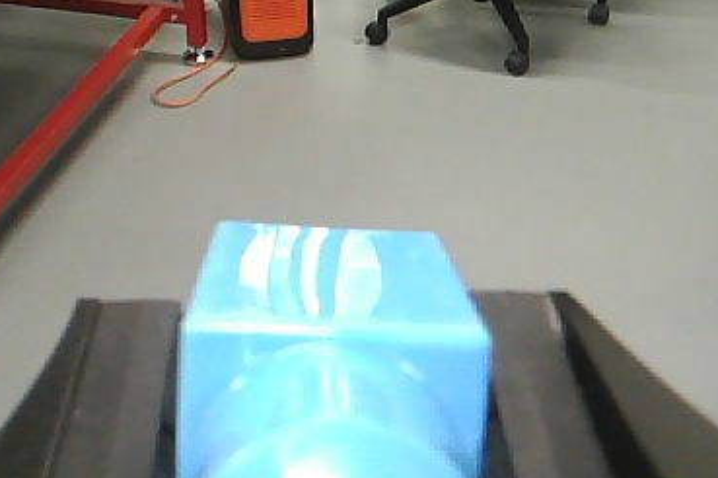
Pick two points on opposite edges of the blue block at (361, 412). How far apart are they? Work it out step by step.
Real size: about 2.9 cm
Edges: (178, 412), (485, 412)
Size in the image = 485 - 178 = 307 px
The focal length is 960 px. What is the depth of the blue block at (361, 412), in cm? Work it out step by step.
Depth = focal length * real size / size in the image = 960 * 2.9 / 307 = 9.1 cm
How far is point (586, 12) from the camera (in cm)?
263.2
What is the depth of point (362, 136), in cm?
212.6
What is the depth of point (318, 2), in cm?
272.6
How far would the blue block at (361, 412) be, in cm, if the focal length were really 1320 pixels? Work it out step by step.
Depth = focal length * real size / size in the image = 1320 * 2.9 / 307 = 12.5 cm
